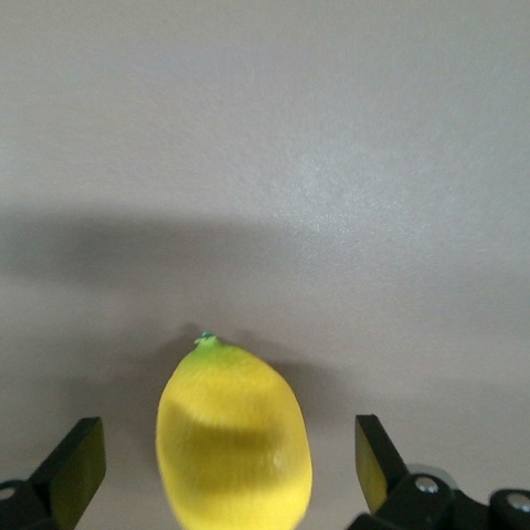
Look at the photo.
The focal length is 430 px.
1. How far must the fingertips go to be at the lemon seen at column 232, row 442? Reply in plain English.
About 1.5 cm straight-line.
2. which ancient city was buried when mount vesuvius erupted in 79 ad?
pompeii was buried by that eruption, along with nearby herculaneum.
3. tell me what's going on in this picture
a yellow lemon with a green tip sits on a plain greyish surface, between the two dark jaws of a gripper. soft shadows fall across the surface and part of the fruit, and the rest of the surface is empty.
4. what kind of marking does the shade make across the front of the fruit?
there's a darker band of shadow with a curved edge across it.
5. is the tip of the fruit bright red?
no, it's green
